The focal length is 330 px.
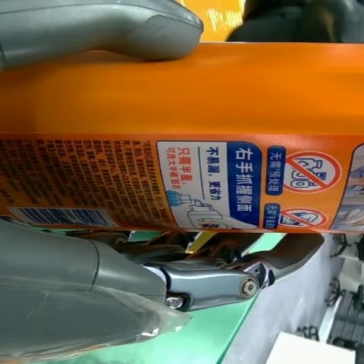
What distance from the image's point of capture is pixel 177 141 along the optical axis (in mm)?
94

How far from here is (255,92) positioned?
0.294 ft

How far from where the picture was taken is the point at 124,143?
0.098 meters

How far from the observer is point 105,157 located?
0.101 metres

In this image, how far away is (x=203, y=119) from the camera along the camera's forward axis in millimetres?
92

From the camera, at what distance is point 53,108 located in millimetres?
100

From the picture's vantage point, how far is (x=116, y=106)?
9.8 cm

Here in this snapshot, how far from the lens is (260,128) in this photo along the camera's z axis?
0.284 feet
